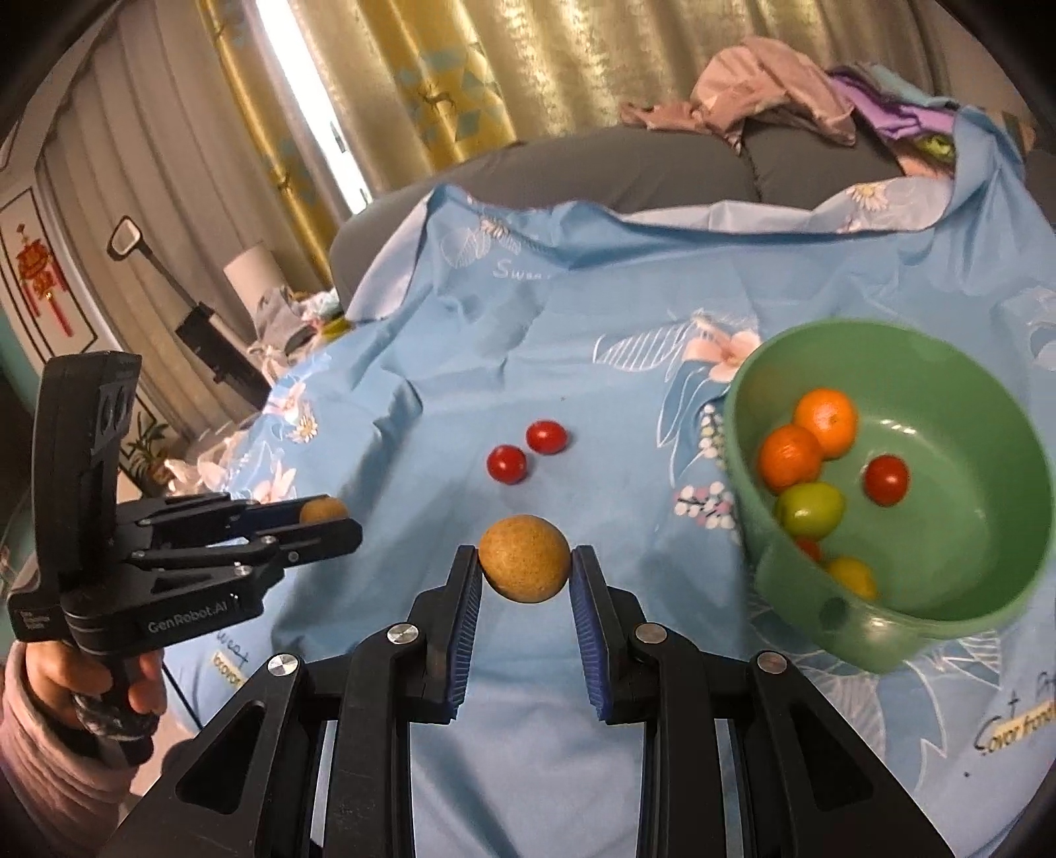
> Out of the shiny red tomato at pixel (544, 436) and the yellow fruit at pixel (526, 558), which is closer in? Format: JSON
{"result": "yellow fruit"}
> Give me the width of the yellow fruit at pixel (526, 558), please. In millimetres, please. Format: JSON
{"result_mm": 25}
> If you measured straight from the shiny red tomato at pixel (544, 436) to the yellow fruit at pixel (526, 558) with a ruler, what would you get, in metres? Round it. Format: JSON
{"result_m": 0.19}
